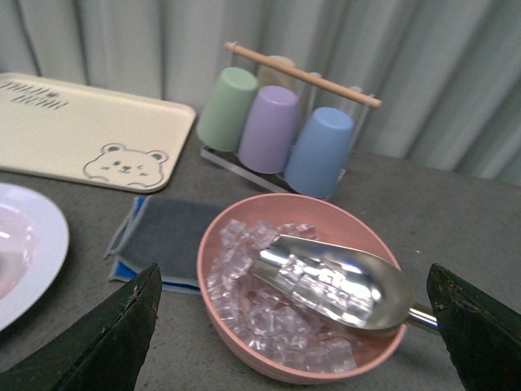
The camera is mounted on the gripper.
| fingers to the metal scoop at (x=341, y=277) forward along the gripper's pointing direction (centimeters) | 16 |
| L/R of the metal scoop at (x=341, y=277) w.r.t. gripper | right |
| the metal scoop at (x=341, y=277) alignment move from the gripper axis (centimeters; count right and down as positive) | (7, 15) |
